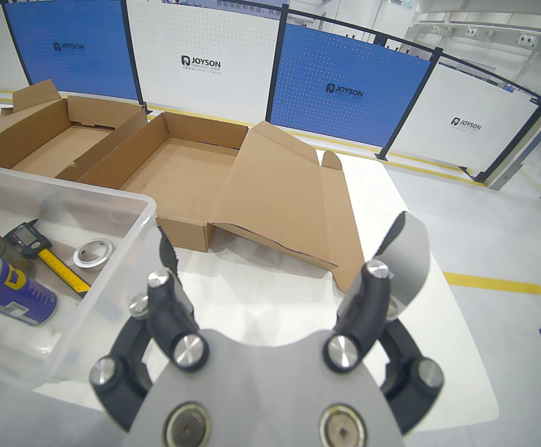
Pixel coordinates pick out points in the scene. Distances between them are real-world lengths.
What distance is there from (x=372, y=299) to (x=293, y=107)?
2506 mm

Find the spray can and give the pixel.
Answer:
[21, 292]

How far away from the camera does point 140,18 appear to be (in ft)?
5.77

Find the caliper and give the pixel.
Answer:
(26, 237)

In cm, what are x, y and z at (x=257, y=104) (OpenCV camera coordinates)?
(-14.3, -123.9, 225.6)

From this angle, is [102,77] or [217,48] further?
[102,77]

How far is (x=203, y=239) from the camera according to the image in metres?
0.29

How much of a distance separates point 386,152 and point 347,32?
132.8 cm

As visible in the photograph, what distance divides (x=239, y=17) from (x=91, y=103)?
77.48 inches

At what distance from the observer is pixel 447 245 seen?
1.51m

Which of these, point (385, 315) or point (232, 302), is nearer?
point (385, 315)

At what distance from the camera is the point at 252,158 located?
1.327 feet

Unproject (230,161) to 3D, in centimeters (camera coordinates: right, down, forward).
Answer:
(-9.6, -12.7, 48.7)

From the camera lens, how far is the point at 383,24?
2.08m

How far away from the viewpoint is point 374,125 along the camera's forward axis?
7.443ft

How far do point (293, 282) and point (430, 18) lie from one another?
3.52 metres

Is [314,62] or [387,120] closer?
[314,62]

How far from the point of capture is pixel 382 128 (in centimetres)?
228.3

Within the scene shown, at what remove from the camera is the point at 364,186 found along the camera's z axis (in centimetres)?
50.8
